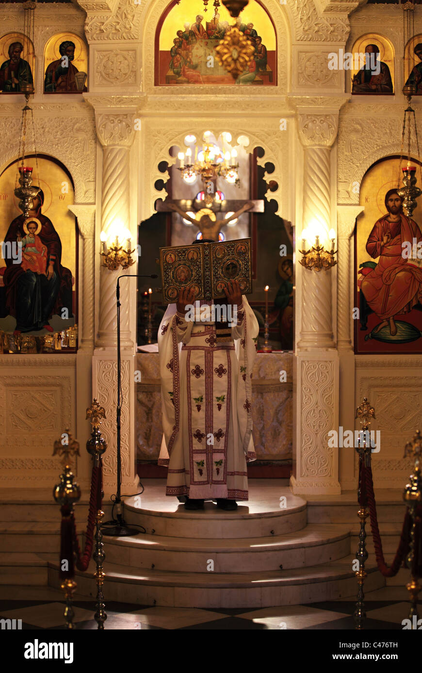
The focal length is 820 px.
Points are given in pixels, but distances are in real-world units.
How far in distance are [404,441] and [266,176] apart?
10.5 ft

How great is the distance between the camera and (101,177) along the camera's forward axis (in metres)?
8.68

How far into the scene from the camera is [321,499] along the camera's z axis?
8039mm

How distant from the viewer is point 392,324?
28.9 feet

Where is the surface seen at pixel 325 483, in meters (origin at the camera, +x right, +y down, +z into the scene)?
(1.16, 1.50, 8.37)

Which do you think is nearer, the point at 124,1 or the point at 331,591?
the point at 331,591

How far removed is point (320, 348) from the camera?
8445mm

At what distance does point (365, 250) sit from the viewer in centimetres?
884

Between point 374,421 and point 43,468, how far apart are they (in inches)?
140

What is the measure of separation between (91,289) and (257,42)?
3.19m

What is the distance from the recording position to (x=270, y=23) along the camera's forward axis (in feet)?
29.0

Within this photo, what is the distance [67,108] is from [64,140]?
338 mm

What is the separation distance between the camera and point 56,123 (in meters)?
8.77

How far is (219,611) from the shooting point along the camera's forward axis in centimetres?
629

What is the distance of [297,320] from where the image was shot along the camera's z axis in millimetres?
8648

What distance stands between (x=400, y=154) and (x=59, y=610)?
5.72 meters

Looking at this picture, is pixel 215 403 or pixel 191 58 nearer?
pixel 215 403

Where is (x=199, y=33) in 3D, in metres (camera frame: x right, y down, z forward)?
(-0.13, -3.28, 8.91)

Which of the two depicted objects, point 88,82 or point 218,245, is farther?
point 88,82

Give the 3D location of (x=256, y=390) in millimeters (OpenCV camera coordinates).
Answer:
(522, 616, 9383)

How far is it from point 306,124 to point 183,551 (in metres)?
4.47
